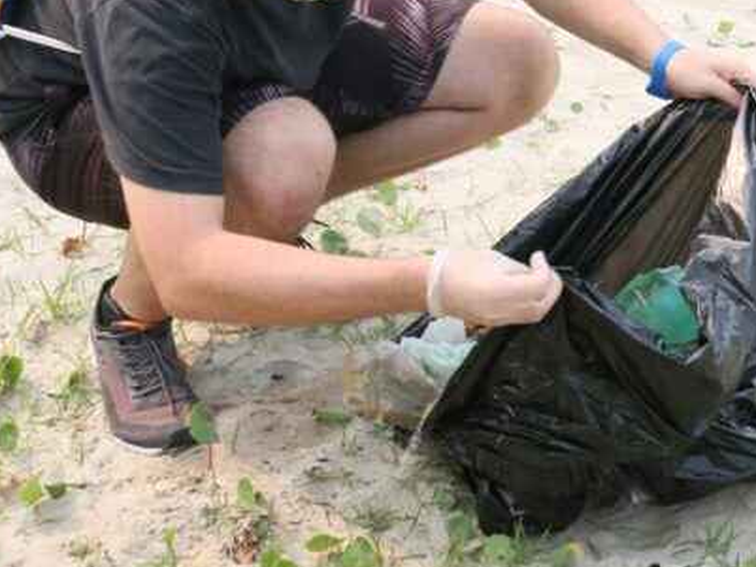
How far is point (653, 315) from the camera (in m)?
2.075
